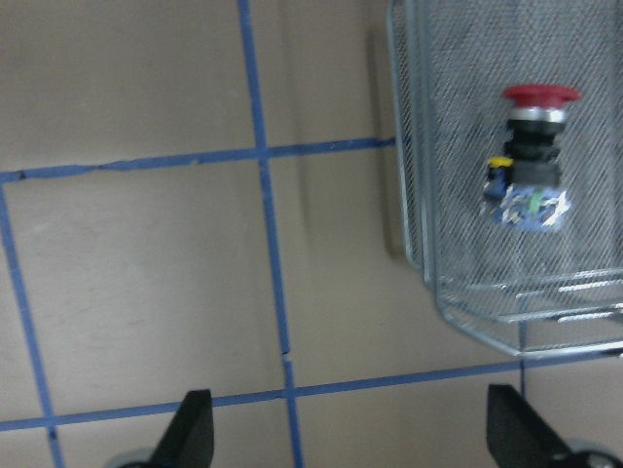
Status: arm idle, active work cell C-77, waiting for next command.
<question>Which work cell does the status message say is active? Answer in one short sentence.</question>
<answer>The active work cell is C-77.</answer>
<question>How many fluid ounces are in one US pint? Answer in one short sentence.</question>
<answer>One US pint is 16 US fluid ounces.</answer>
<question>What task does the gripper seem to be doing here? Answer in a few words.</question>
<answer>Picking or placing a part</answer>
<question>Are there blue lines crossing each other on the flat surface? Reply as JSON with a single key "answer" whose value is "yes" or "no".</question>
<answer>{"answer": "yes"}</answer>
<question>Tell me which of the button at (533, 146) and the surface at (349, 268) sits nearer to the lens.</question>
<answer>button at (533, 146)</answer>
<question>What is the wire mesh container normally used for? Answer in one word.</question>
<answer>Storage</answer>
